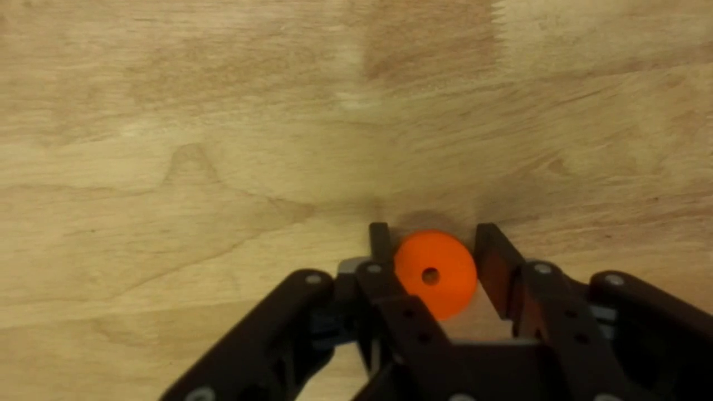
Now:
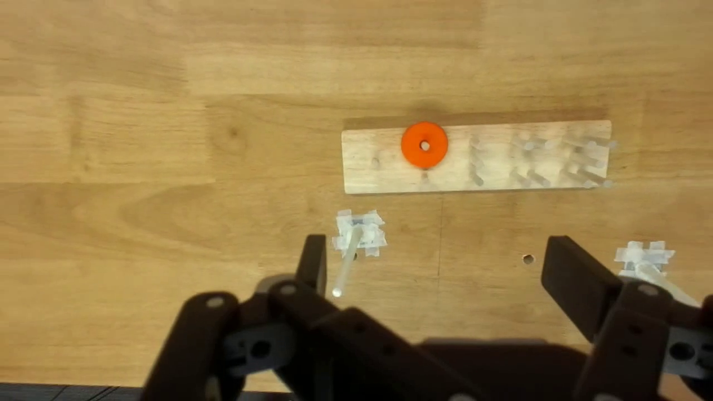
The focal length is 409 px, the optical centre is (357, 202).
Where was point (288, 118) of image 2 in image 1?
out of view
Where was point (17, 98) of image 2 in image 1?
out of view
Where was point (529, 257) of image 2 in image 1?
out of view
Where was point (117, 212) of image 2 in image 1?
out of view
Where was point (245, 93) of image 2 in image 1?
out of view
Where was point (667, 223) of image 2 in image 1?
out of view
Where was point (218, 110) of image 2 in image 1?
out of view
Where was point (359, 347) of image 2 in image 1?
on the gripper
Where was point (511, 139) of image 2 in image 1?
out of view
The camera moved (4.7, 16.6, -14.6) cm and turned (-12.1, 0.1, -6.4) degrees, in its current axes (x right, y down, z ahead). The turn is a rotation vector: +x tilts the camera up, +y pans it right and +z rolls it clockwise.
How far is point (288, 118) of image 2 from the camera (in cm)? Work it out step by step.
Match in image 1: out of view, so can't triangulate
Depth by eye ≈ 35.4 cm
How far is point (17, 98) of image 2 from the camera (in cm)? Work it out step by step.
Match in image 1: out of view, so can't triangulate
Depth by eye ≈ 36.4 cm
